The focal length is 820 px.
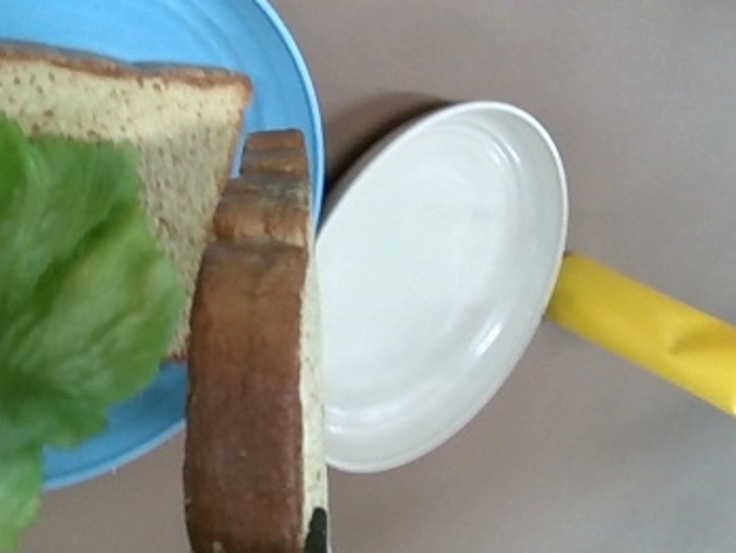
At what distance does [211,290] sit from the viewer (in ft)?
0.41

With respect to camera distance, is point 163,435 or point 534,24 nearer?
point 163,435

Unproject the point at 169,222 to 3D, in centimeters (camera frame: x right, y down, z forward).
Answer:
(-7.0, -1.9, 28.5)

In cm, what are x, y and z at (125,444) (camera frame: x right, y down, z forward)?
(-9.4, 6.5, 31.5)

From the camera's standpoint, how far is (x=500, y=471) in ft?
1.99

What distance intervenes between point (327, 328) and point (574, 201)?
209mm

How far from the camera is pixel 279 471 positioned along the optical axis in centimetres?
12.0

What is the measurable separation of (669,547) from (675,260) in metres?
0.48

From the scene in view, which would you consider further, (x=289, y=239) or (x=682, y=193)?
(x=682, y=193)

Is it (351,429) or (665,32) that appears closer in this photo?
(351,429)

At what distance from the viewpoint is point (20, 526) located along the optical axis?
0.24 metres

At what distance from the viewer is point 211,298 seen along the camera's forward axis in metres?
0.13

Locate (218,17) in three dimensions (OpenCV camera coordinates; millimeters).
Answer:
(-53, -91, 280)

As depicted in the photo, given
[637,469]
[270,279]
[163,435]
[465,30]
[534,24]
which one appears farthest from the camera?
[637,469]

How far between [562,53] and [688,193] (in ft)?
0.77

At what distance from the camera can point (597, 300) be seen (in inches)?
20.34

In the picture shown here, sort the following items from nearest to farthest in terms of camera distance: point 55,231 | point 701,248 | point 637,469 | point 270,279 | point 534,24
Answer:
1. point 270,279
2. point 55,231
3. point 534,24
4. point 701,248
5. point 637,469

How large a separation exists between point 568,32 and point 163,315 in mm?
300

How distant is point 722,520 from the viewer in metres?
1.12

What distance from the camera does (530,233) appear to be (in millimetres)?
471

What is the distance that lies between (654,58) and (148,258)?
394 mm

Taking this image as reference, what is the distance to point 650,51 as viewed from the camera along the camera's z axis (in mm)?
514

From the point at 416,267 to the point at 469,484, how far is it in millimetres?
217
